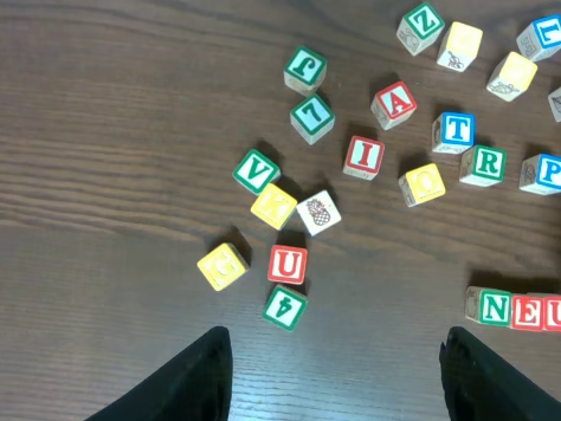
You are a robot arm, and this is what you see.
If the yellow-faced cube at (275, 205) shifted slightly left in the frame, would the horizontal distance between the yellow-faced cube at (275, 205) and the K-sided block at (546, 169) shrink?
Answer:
No
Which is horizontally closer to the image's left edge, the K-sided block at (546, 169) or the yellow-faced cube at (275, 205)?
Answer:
The yellow-faced cube
